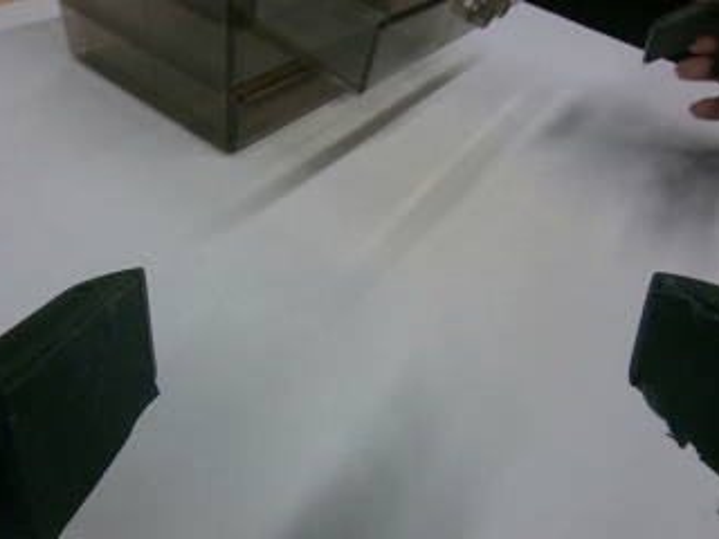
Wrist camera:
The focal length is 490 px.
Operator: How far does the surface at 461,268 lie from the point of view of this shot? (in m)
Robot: about 0.245 meters
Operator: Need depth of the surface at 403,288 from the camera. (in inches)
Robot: about 8.9 inches
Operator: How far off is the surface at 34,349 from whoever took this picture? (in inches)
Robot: about 2.5 inches
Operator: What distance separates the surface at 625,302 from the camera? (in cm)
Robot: about 25.4 centimeters
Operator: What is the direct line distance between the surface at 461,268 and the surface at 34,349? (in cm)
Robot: about 20.5 centimeters
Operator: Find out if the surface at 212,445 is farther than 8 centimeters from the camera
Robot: yep
